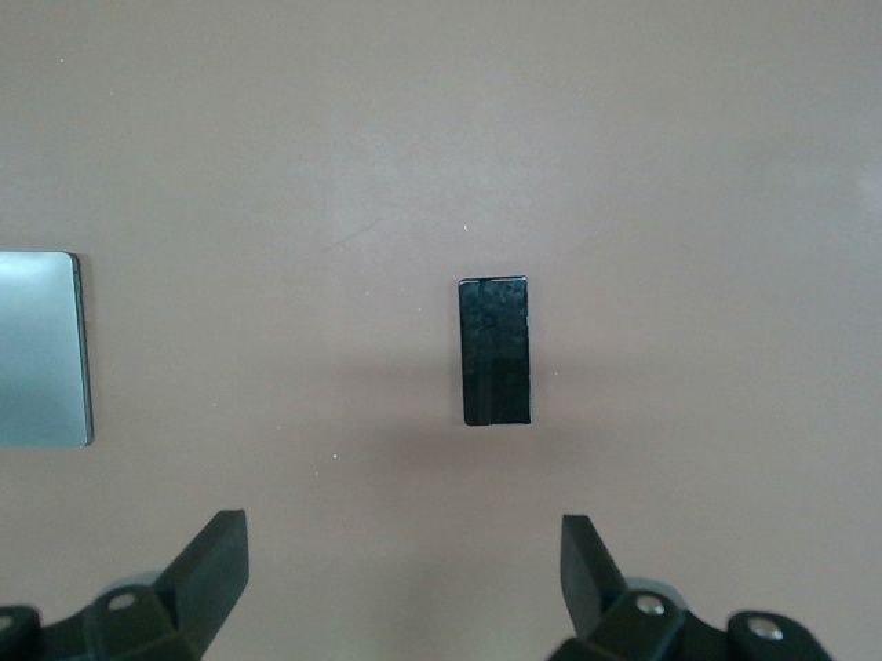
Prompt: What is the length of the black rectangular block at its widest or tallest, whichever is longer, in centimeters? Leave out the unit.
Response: 15.4

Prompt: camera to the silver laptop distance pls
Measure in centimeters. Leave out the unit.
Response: 57.5

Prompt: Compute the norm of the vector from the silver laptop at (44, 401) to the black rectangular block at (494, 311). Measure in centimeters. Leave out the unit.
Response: 49.6

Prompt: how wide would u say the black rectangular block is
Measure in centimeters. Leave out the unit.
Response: 6.9

